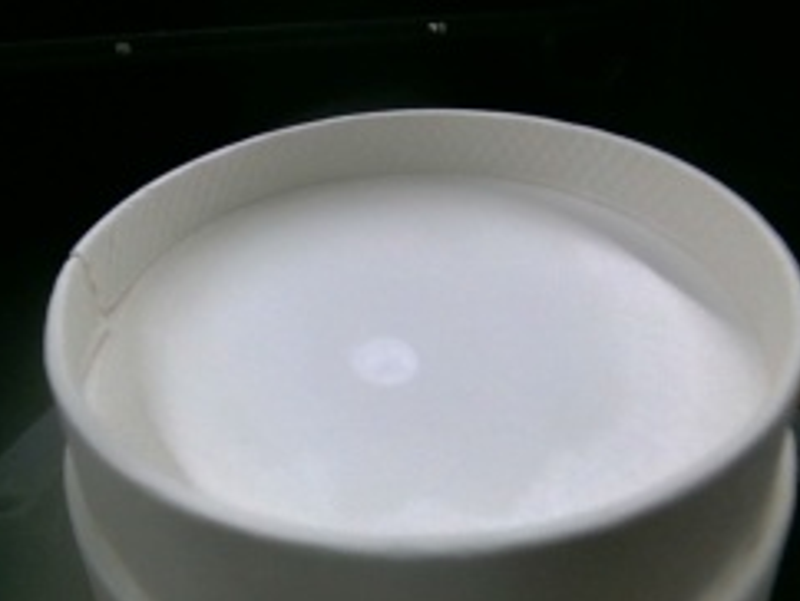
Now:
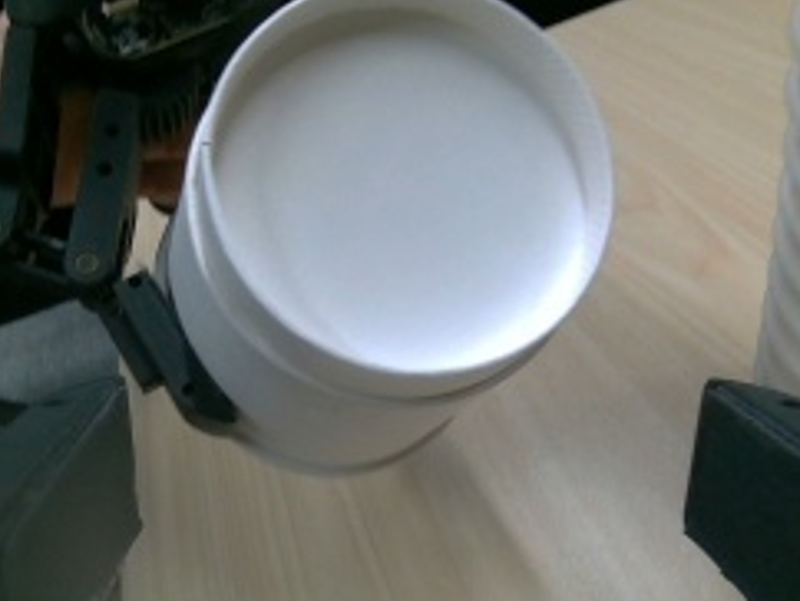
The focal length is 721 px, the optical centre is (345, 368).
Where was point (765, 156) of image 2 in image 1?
out of view
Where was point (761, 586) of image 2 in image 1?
on the gripper
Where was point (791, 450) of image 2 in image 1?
on the gripper
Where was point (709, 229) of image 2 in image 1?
out of view
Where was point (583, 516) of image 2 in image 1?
out of view
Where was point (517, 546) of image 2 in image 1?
out of view
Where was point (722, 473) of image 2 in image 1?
on the gripper
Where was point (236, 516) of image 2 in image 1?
out of view
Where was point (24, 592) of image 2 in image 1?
on the gripper
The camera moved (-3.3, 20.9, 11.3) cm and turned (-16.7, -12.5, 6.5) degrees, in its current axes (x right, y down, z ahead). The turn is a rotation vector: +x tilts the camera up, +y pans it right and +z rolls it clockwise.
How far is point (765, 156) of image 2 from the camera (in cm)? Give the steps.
In image 1: out of view, so can't triangulate
Depth ≈ 32.4 cm
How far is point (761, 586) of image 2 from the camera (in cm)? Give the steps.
In image 1: it moves with the camera, so can't triangulate
Depth ≈ 8.3 cm
